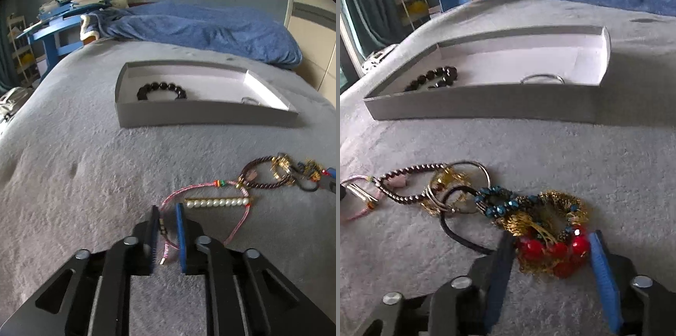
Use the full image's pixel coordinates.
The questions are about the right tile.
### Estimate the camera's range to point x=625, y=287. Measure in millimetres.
65

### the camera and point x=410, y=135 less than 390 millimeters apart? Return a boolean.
true

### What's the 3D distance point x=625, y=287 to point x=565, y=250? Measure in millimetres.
46

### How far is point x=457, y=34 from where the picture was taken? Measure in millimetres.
514

